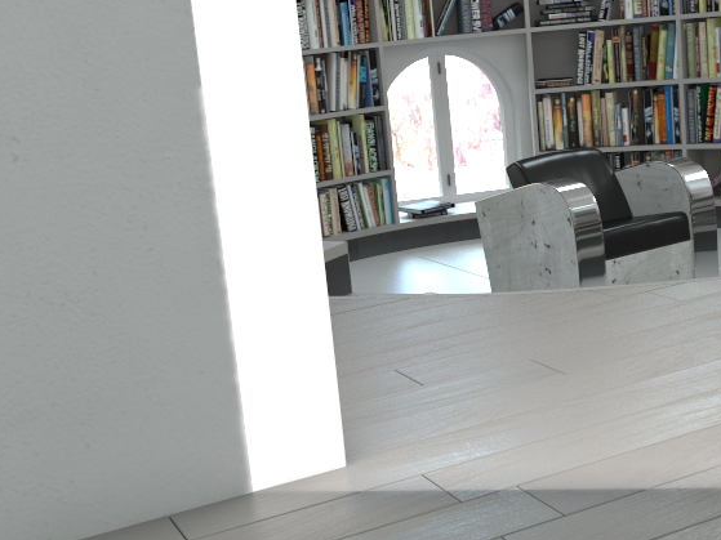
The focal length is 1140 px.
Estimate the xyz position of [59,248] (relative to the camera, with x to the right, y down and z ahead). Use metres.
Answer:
(-0.42, -0.03, 1.63)

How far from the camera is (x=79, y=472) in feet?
5.55

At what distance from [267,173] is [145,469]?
0.48 metres

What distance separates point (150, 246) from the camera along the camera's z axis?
1.68m

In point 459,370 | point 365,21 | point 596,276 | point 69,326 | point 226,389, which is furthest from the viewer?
point 365,21

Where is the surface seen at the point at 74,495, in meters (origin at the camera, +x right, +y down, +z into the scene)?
(-0.41, 0.33, 1.69)

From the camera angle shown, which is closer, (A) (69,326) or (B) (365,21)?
(A) (69,326)

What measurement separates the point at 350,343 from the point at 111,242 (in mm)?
1002

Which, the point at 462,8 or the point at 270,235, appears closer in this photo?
the point at 270,235

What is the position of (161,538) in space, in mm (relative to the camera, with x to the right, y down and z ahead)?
(-285, 386, 1680)

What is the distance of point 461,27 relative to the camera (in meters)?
7.02

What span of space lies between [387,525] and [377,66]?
215 inches

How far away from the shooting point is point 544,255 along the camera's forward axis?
4.92m

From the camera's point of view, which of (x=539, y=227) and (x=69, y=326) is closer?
(x=69, y=326)

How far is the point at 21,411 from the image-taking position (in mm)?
1644

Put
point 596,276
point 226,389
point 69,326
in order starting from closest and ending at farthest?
1. point 69,326
2. point 226,389
3. point 596,276

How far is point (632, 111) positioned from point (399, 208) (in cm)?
158

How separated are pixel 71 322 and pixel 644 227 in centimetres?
367

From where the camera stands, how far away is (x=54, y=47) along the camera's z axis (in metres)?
1.58

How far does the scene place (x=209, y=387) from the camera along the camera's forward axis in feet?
5.75

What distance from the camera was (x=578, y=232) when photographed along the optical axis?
472 cm

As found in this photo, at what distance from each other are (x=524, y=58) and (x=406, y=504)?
5948mm

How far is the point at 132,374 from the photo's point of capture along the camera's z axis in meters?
1.70
